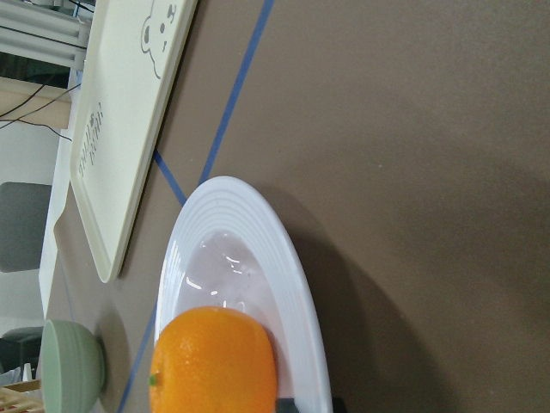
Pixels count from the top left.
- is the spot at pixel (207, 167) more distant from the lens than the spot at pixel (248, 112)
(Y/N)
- Y
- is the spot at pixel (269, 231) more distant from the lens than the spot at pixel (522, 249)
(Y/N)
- Y
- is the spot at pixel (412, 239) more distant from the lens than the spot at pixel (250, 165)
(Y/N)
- N
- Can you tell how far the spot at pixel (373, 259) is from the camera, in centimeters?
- Depth: 17.9 centimeters.
